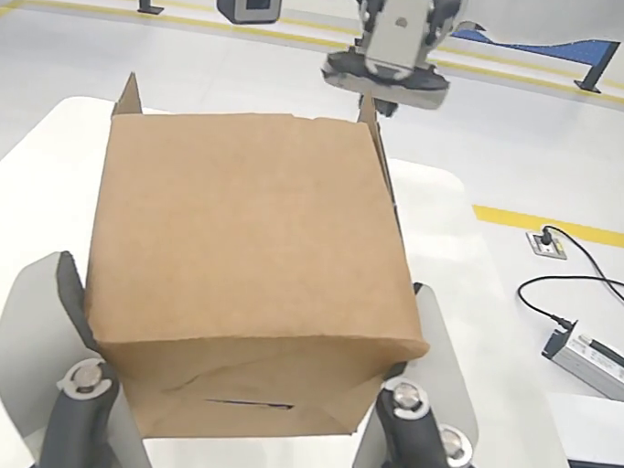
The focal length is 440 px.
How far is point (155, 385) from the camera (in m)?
0.112
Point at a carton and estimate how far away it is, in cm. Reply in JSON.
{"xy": [248, 236], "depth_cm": 11.0}
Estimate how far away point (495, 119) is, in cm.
224.7
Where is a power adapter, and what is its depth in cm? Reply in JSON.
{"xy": [600, 364], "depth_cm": 110.7}
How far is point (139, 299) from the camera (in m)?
0.101
